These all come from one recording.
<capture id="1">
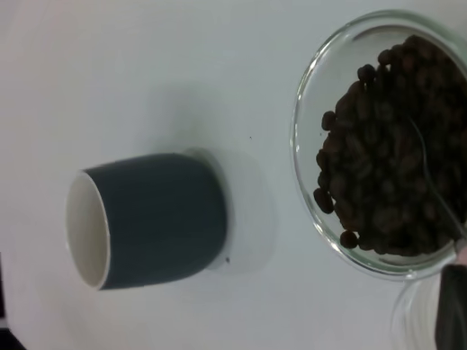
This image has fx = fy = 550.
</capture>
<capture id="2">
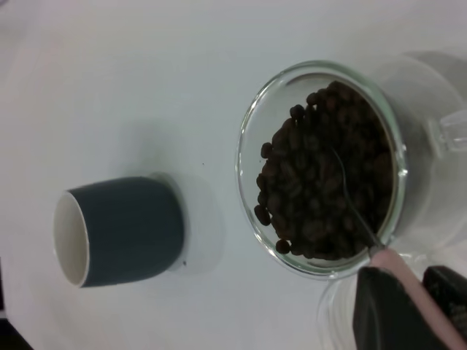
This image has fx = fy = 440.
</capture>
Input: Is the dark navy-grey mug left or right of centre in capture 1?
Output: left
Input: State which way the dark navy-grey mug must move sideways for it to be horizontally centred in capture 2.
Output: right
